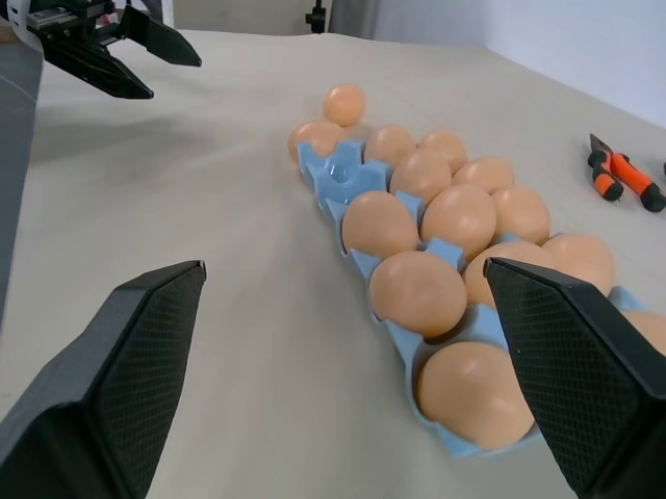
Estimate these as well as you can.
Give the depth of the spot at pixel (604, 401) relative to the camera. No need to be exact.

6 centimetres

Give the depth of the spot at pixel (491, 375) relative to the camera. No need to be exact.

16 centimetres

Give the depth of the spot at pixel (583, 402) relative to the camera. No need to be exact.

7 centimetres

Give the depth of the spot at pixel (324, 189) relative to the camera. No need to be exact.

27 centimetres

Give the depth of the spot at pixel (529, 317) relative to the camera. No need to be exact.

8 centimetres

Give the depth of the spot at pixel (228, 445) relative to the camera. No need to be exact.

16 centimetres

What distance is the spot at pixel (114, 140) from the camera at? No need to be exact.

33 centimetres

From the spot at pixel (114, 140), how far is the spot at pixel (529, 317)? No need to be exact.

34 centimetres

